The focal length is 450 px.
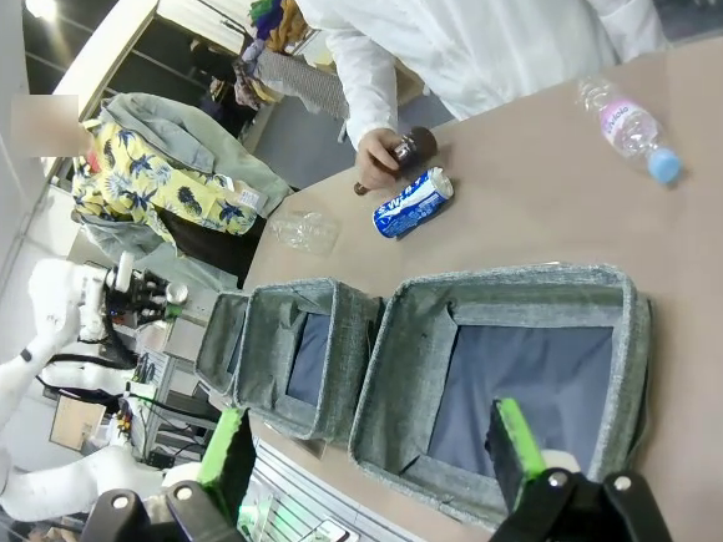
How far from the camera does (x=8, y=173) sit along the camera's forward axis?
342.5 centimetres

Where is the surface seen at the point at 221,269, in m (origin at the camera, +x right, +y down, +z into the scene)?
(-0.446, -0.006, 1.382)

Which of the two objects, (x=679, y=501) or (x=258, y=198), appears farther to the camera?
(x=258, y=198)

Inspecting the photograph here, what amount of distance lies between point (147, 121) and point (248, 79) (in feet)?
5.021

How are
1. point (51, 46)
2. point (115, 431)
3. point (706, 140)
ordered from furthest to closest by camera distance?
1. point (51, 46)
2. point (115, 431)
3. point (706, 140)

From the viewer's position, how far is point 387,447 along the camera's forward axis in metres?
0.487

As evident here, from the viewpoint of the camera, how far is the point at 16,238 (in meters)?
4.847

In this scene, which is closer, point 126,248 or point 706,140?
point 706,140

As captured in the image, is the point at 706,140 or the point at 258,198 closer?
the point at 706,140

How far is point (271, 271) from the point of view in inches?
43.73

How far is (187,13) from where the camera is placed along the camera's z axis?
14.282ft

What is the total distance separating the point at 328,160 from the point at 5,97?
2.794 metres

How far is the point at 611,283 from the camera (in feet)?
1.052

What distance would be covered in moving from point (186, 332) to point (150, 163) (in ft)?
6.295

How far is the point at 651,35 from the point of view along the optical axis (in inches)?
16.80

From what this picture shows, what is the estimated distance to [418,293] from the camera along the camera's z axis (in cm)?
51.9

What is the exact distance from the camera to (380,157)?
68.9 cm

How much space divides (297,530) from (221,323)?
1.772 feet

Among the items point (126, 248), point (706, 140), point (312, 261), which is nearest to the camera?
point (706, 140)

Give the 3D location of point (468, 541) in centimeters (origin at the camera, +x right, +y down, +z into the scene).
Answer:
(11.0, 27.7, 39.4)

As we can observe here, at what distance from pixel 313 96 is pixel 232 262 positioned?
56.88 inches

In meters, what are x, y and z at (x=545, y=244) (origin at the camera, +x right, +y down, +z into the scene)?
(0.207, -0.030, 0.476)

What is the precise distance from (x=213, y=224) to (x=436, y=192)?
88.5 cm
